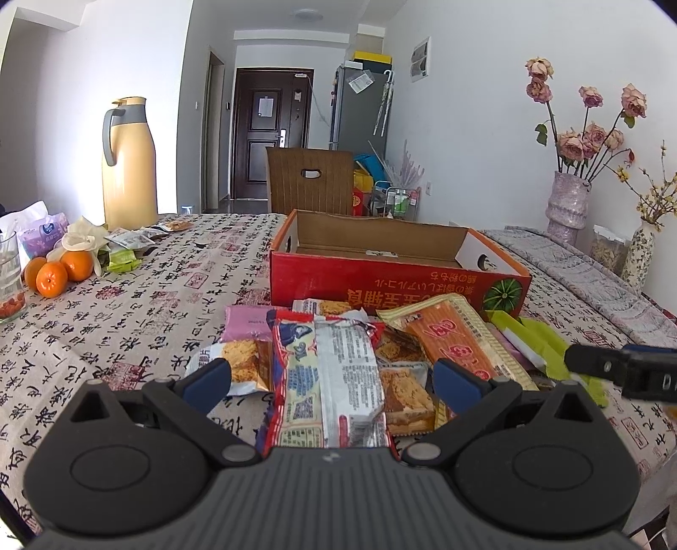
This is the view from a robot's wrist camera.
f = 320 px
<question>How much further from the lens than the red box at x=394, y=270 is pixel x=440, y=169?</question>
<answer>1.46 m</answer>
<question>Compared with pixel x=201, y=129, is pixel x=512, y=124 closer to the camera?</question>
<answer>yep</answer>
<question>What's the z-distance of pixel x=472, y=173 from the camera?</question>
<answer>1.44 m</answer>
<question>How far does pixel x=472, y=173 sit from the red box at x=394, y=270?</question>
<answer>1.39 m</answer>
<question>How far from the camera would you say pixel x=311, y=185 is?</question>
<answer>1.27 m</answer>
